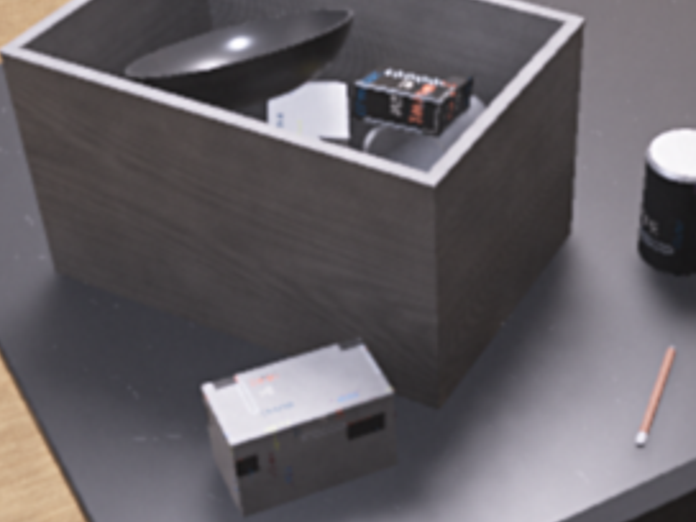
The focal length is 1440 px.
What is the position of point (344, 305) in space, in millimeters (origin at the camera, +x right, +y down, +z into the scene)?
(-2, 35, 1131)

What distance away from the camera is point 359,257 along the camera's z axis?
1089 mm

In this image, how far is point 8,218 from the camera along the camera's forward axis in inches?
53.99

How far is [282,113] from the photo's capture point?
1236 mm

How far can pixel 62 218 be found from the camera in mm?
1255

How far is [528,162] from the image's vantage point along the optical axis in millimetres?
1159

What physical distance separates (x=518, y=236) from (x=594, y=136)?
0.938 ft

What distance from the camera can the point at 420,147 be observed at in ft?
4.113

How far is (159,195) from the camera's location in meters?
1.170

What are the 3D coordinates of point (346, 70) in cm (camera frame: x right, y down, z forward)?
(0.1, -17.2, 133.3)

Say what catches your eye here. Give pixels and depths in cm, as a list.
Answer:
- can (684, 203): 120.3 cm
- bowl (252, 72): 113.8 cm
- box (300, 426): 103.5 cm

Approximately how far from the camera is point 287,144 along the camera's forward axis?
1060 mm

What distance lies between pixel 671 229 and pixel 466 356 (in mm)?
219
